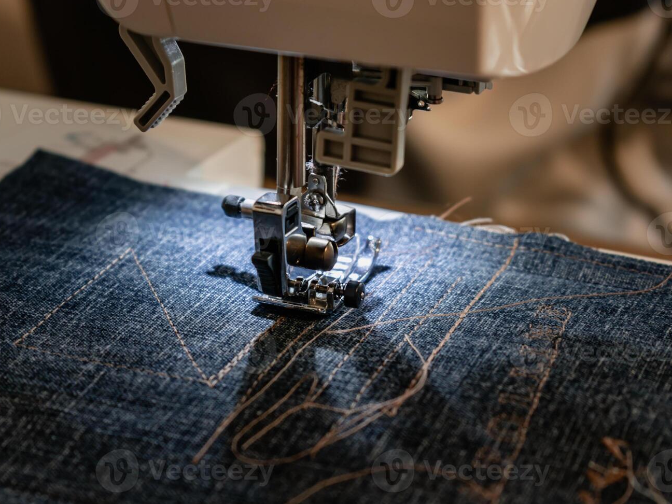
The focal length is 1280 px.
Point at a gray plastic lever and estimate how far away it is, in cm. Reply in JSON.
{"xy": [159, 74], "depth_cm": 30.9}
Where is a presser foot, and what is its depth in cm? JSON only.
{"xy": [331, 281], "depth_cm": 32.1}
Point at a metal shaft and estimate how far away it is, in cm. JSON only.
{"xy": [291, 125], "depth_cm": 30.4}
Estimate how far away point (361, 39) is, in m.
0.270
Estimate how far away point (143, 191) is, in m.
0.401
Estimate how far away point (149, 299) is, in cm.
33.1
